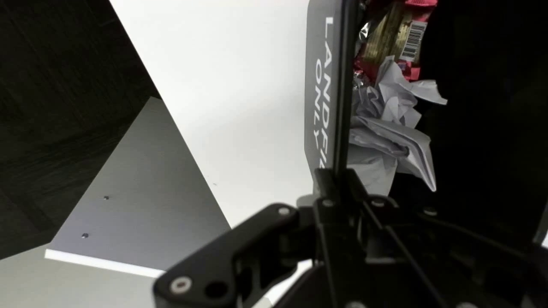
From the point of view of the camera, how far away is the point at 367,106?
25.2 centimetres

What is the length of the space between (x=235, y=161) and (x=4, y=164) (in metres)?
1.41

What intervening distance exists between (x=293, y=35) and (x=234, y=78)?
76 mm

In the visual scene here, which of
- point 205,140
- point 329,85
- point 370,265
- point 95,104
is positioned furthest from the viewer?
point 95,104

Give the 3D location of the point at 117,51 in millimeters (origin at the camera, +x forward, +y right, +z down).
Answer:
(1152, -583, -380)

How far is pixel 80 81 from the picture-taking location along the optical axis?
1177 mm

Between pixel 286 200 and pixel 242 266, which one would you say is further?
pixel 286 200

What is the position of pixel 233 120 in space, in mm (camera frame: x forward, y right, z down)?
(359, -49, -40)

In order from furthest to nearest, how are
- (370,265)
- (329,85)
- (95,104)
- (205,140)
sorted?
1. (95,104)
2. (205,140)
3. (329,85)
4. (370,265)

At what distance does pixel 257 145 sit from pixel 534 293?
1.012 ft

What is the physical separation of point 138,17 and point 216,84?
9.4 centimetres

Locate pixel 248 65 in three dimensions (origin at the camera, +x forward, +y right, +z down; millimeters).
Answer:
(332, -29, -95)

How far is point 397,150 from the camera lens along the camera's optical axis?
227mm

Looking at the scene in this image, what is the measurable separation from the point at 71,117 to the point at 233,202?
1.14 metres

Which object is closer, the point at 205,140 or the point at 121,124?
the point at 205,140

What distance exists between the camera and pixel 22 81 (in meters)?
1.15

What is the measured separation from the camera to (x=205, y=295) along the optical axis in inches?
3.31

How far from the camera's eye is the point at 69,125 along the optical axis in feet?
4.13

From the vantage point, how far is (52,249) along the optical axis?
1.482 feet

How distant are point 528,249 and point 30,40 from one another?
1415 millimetres

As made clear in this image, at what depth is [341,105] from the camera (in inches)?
5.74

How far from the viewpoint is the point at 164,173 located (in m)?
0.76

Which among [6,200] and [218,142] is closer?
[218,142]
